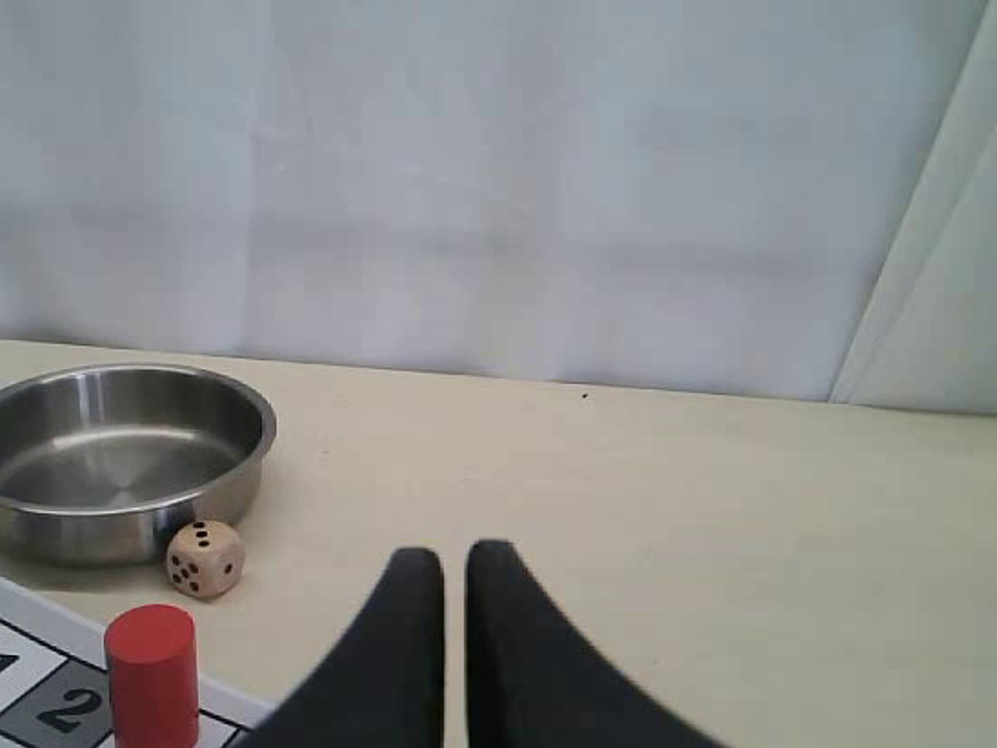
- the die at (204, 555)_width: 1.5 in
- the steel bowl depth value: 21.9 in
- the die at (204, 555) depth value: 17.3 in
